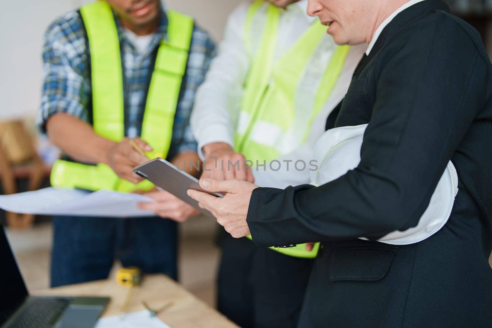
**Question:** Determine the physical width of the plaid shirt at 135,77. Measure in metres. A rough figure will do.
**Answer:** 0.4 m

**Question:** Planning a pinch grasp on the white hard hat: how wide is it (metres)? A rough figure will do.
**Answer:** 0.2 m

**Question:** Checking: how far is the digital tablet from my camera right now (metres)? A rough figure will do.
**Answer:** 1.5 m

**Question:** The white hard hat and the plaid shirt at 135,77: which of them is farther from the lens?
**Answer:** The plaid shirt

